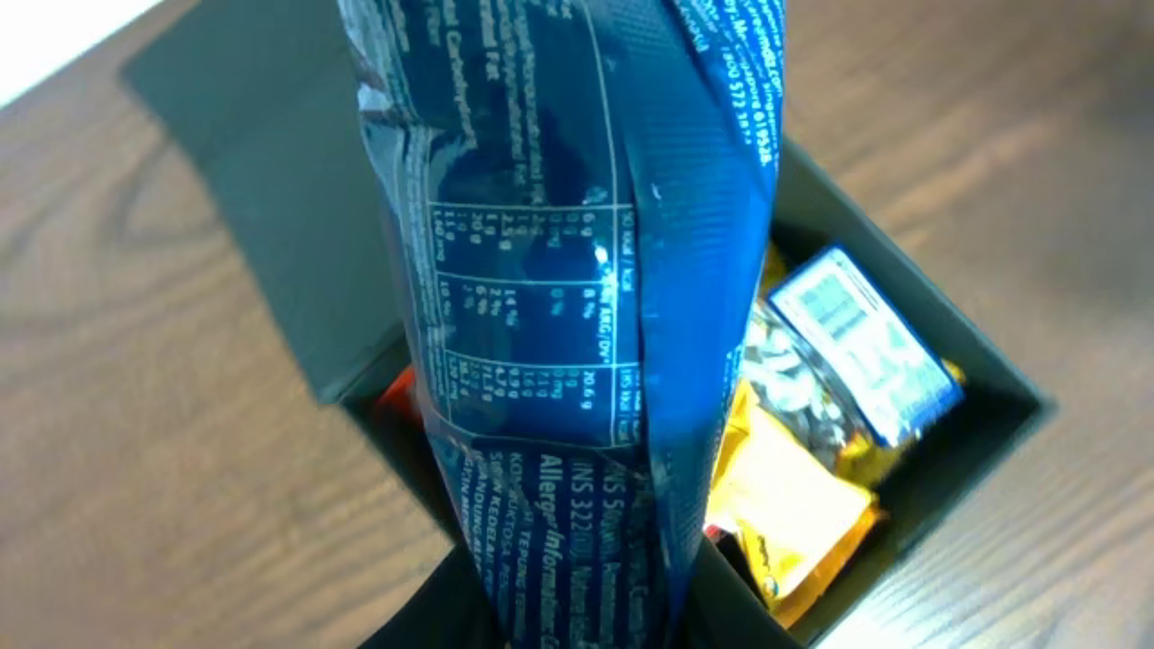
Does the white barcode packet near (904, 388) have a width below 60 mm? Yes
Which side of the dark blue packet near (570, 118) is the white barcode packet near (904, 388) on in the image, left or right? Right
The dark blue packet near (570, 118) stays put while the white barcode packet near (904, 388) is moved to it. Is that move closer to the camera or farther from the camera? Closer
